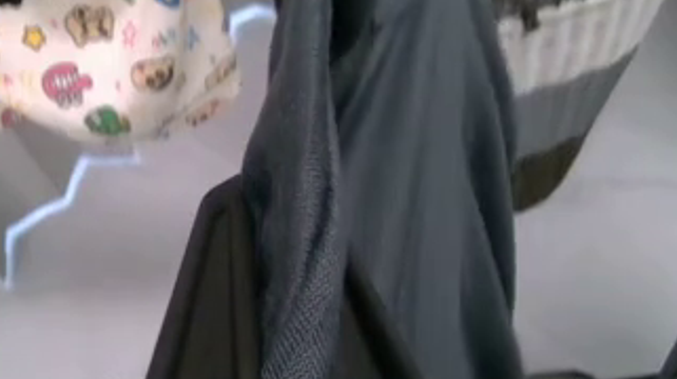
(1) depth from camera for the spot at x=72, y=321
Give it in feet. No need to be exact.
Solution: About 4 feet.
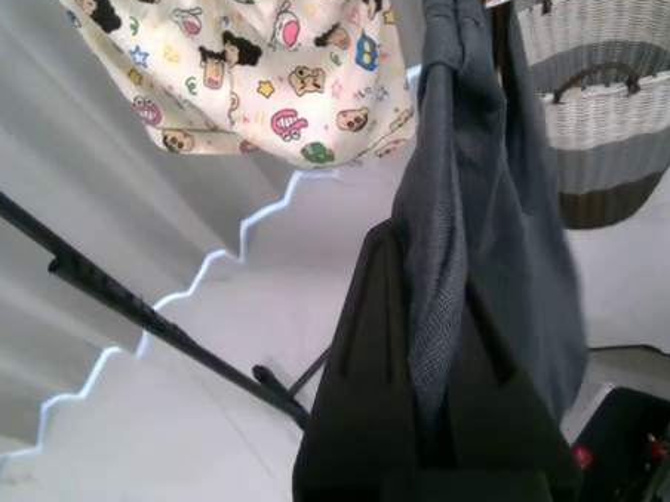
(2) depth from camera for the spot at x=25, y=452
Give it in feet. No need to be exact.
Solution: About 5 feet.
